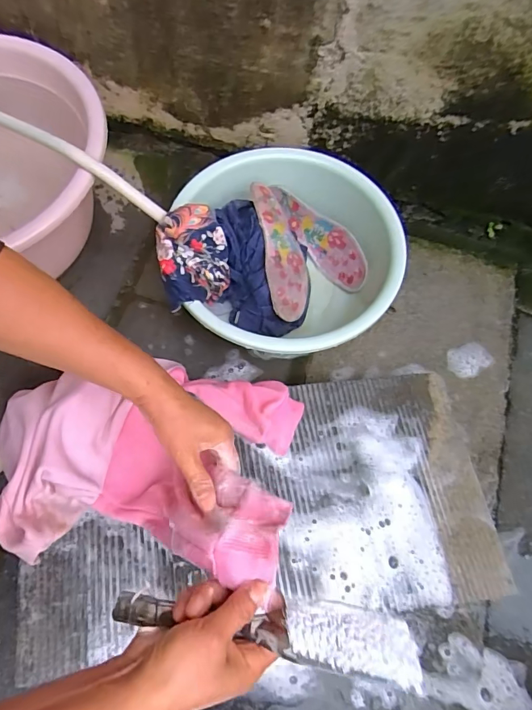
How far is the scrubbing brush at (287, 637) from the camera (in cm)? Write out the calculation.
Opposite edges: (121, 592), (419, 663)
Physical size parallel to the image plane ≈ 23.5 cm
Size in pixels = √((419 - 121)² + (663 - 592)²) = 306 px
Focal length ≈ 430 px
Distance from the camera = focal length × physical size / size in pixels = 430 × 23.5 / 306 = 33.0 cm
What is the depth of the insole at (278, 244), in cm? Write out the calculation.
Opposite edges: (268, 186), (295, 321)
Physical size parallel to the image plane ≈ 21.7 cm
Size in pixels = √((295 - 268)² + (321 - 186)²) = 138 px
Distance from the camera = focal length × physical size / size in pixels = 430 × 21.7 / 138 = 67.6 cm
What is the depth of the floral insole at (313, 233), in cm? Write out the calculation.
Opposite edges: (275, 186), (355, 292)
Physical size parallel to the image plane ≈ 22.5 cm
Size in pixels = √((355 - 275)² + (292 - 186)²) = 133 px
Distance from the camera = focal length × physical size / size in pixels = 430 × 22.5 / 133 = 72.7 cm
